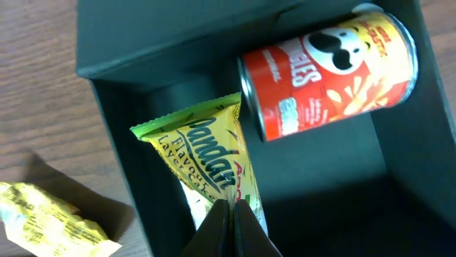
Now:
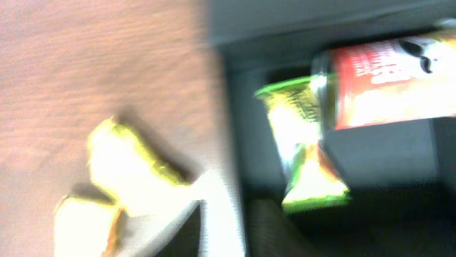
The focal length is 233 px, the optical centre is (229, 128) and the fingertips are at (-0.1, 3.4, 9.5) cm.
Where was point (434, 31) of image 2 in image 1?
[353, 19]
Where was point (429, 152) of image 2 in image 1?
[375, 145]
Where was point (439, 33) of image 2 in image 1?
[356, 20]
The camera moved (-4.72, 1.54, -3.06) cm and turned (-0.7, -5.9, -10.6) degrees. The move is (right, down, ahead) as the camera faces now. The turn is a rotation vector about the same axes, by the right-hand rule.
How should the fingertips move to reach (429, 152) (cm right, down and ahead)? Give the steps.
In image 1: (375, 145)
Lens distortion: small, but there's too little parallax to triangulate reliably
Estimated depth ≈ 22.5 cm
Right of the camera ≈ 19.6 cm
Down from the camera ≈ 2.3 cm
From the fingertips = (right, down, depth) - fingertips = (19.6, 2.3, 22.5) - (-0.1, 3.4, 9.5) = (19.7, -1.1, 13.0) cm
Is that point where the fingertips would close? no
